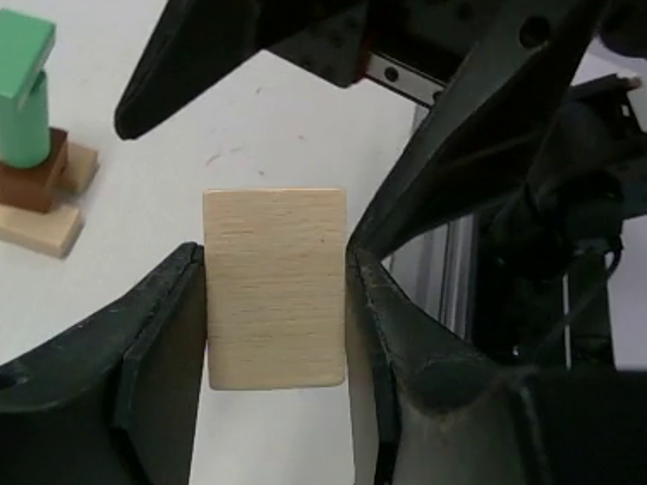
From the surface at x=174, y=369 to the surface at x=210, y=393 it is 29.1 cm.
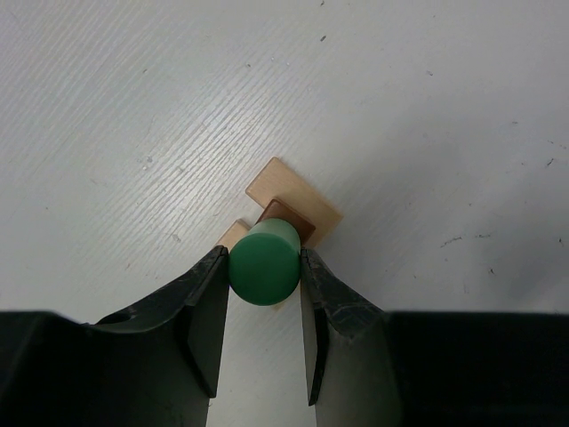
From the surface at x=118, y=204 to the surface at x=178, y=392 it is 19.0 cm.
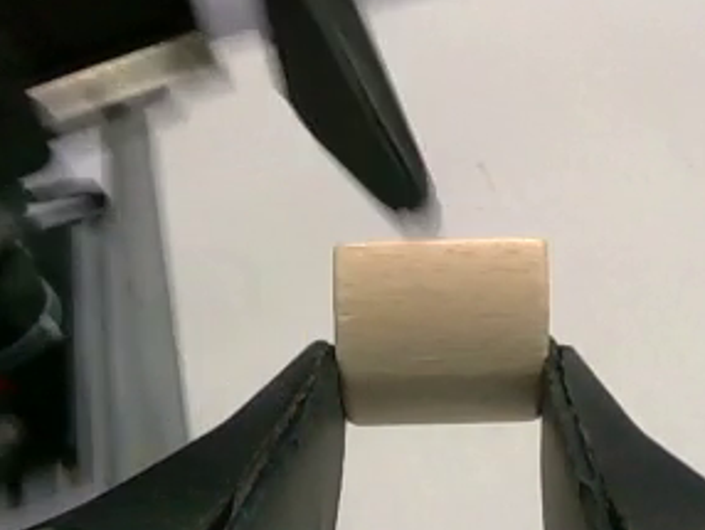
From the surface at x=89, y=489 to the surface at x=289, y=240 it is 18.7 cm.
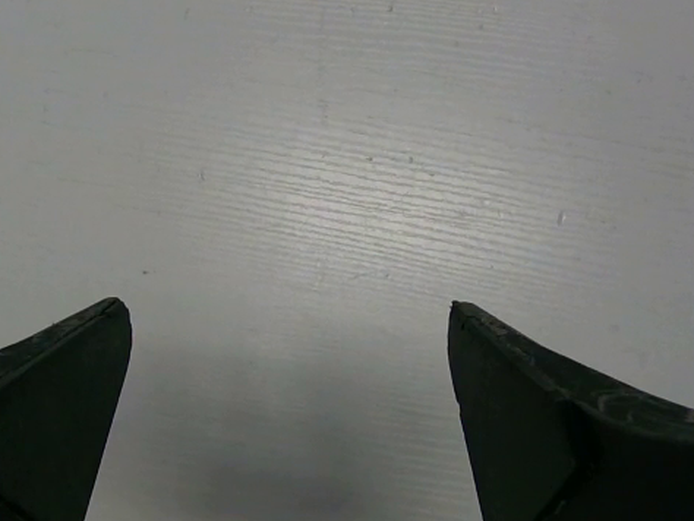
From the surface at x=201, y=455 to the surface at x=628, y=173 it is 23.3 cm.
